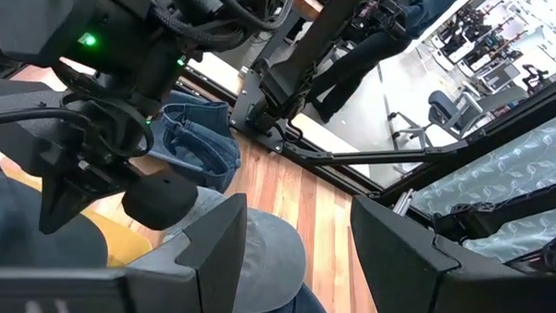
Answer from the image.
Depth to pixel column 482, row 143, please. 58.0 centimeters
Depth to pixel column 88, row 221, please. 31.0 centimeters
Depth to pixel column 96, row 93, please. 21.9 centimeters
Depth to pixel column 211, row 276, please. 6.3 centimeters
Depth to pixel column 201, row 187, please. 43.3 centimeters
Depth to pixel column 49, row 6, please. 15.8 centimeters
